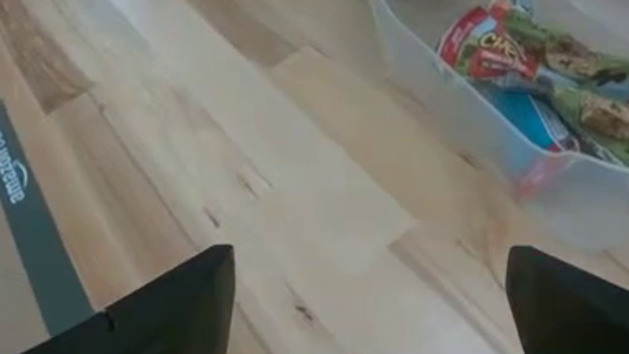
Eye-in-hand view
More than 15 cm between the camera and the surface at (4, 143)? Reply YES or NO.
YES.
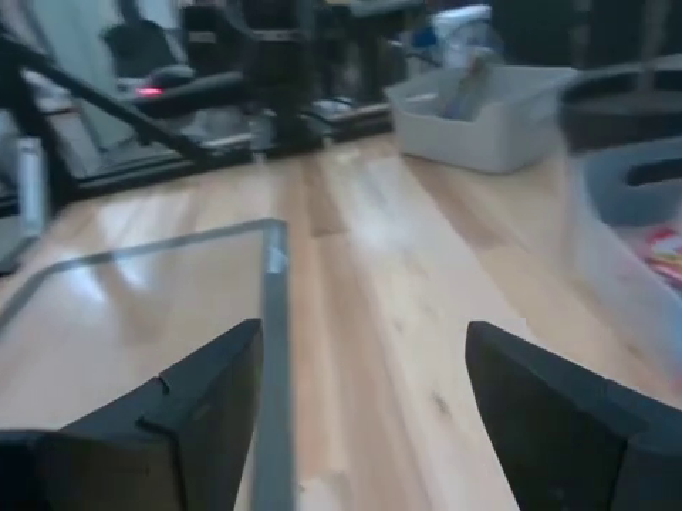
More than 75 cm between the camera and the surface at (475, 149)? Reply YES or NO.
NO.
